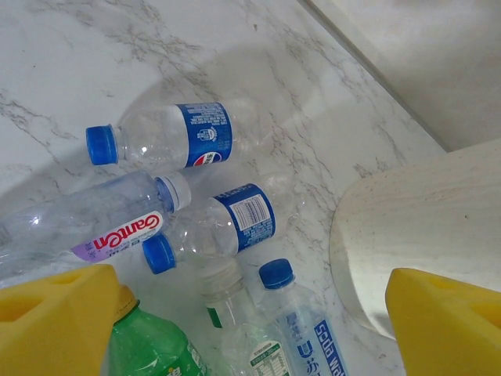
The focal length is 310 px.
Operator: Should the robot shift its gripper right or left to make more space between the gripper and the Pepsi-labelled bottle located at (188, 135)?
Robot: right
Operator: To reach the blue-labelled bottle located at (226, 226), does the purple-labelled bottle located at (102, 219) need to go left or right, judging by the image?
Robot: right
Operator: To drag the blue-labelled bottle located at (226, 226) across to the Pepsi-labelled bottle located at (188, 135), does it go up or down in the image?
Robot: up
